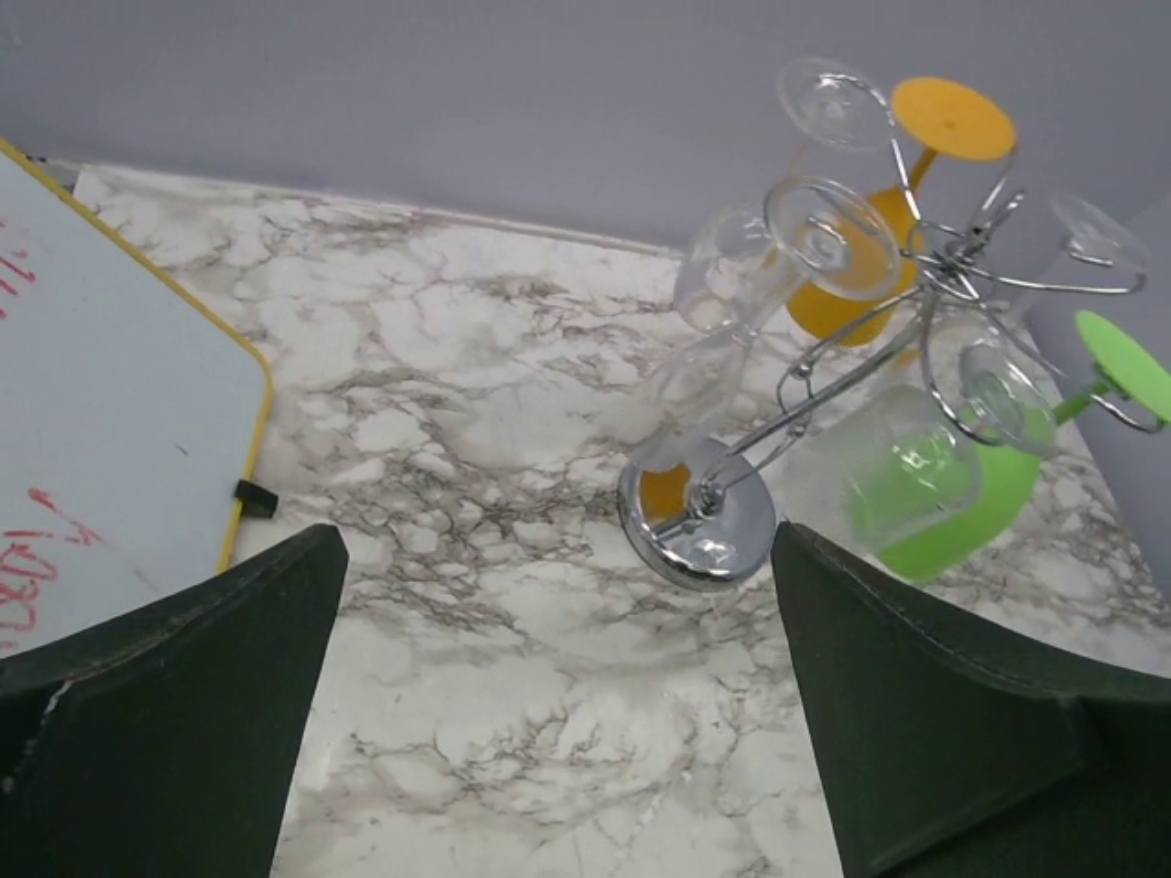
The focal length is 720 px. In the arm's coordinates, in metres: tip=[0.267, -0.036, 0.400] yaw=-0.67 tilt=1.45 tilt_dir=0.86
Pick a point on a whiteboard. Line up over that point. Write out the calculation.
Whiteboard: at (132, 397)
Spot straight below the gripper: (384, 786)
Gap right in the image ≈ -0.185 m
Gap up in the image ≈ 0.190 m
Image right, in the arm's axes = (cos(yaw), sin(yaw)) = (cos(-0.67), sin(-0.67)) = (0.784, -0.621)
Image up, in the arm's axes = (-sin(yaw), cos(yaw)) = (0.621, 0.784)
Move = gap right × image right + gap up × image up = -0.185 × (0.784, -0.621) + 0.190 × (0.621, 0.784) = (-0.027, 0.264) m
Target = tip + move = (0.267, -0.036) + (-0.027, 0.264) = (0.240, 0.228) m
Length of the move = √((-0.027)² + 0.264²) = 0.265 m
Lined up already (within 0.02 m)? 0.265 ≥ 0.02, so no
